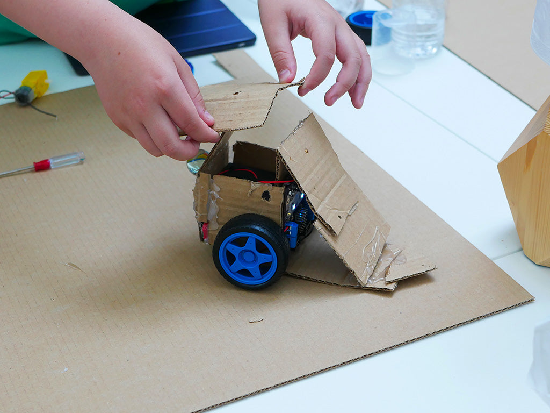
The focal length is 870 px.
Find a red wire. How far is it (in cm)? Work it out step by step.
Pixel: (256, 176)
Edge pixels: (222, 170), (294, 181)
Size in the image = sqrt((294 - 222)**2 + (181 - 170)**2) = 73 px
Actual size ~ 6.2 cm
Depth = focal length * actual size / size in the image = 870 * 6.2 / 73 = 73.9 cm
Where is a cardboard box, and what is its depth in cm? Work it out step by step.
Pixel: (285, 198)
Edge pixels: (201, 91), (392, 289)
Size in the image = sqrt((392 - 201)**2 + (289 - 91)**2) = 275 px
Actual size ~ 22.5 cm
Depth = focal length * actual size / size in the image = 870 * 22.5 / 275 = 71.2 cm
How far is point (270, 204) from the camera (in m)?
0.700
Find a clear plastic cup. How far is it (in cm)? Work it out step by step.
Pixel: (388, 43)
Edge pixels: (390, 74), (394, 8)
Size in the image = sqrt((394 - 390)**2 + (74 - 8)**2) = 66 px
Actual size ~ 8.2 cm
Depth = focal length * actual size / size in the image = 870 * 8.2 / 66 = 108.1 cm
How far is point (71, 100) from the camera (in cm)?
98.4
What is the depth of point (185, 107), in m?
0.651
